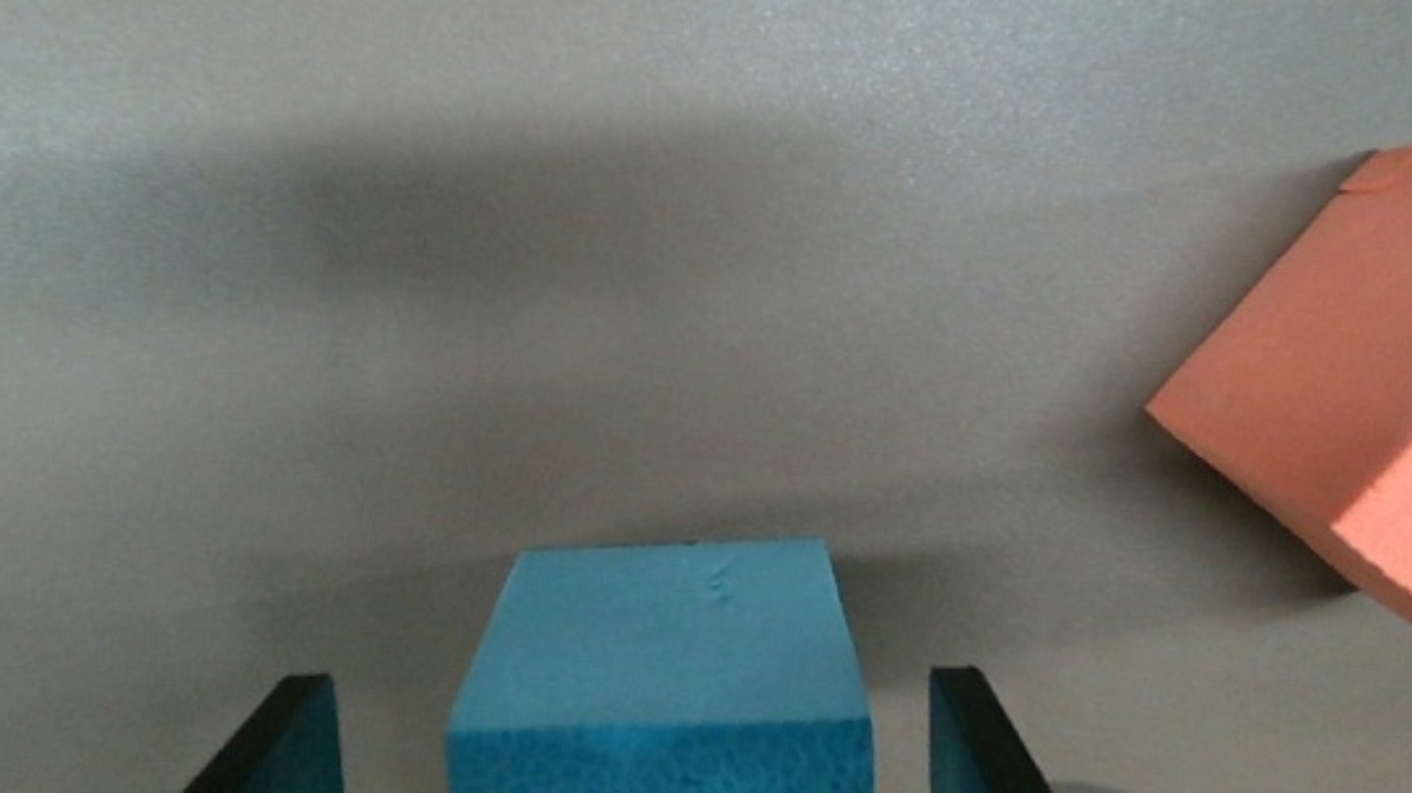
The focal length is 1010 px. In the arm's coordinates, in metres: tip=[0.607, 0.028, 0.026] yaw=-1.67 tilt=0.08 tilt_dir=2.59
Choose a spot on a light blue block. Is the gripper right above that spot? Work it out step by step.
Light blue block: at (659, 744)
Where the gripper would land: (635, 685)
Error right in the image ≈ 0.006 m
Error up in the image ≈ 0.011 m (as if seen from straight overhead; perspective puts the point's pixel below the landing spot)
Image right, in the arm's axes = (cos(yaw), sin(yaw)) = (cos(-1.67), sin(-1.67)) = (-0.099, -0.995)
Image up, in the arm's axes = (-sin(yaw), cos(yaw)) = (0.995, -0.099)
Move = error right × image right + error up × image up = 0.006 × (-0.099, -0.995) + 0.011 × (0.995, -0.099) = (0.010, -0.007) m
New position = tip + move = (0.607, 0.028) + (0.010, -0.007) = (0.617, 0.021) m
Distance to move = √(0.010² + (-0.007)²) = 0.012 m
Lined up (within 0.02 m)? 0.012 < 0.02, so yes
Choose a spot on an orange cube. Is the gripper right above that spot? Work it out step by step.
Orange cube: at (1387, 474)
Where the gripper would land: (635, 685)
Error right in the image ≈ 0.099 m
Error up in the image ≈ 0.045 m
Image right, in the arm's axes = (cos(yaw), sin(yaw)) = (cos(-1.67), sin(-1.67)) = (-0.099, -0.995)
Image up, in the arm's axes = (-sin(yaw), cos(yaw)) = (0.995, -0.099)
Move = error right × image right + error up × image up = 0.099 × (-0.099, -0.995) + 0.045 × (0.995, -0.099) = (0.035, -0.103) m
New position = tip + move = (0.607, 0.028) + (0.035, -0.103) = (0.642, -0.075) m
Distance to move = √(0.035² + (-0.103)²) = 0.109 m
Lined up (within 0.02 m)? 0.109 ≥ 0.02, so no
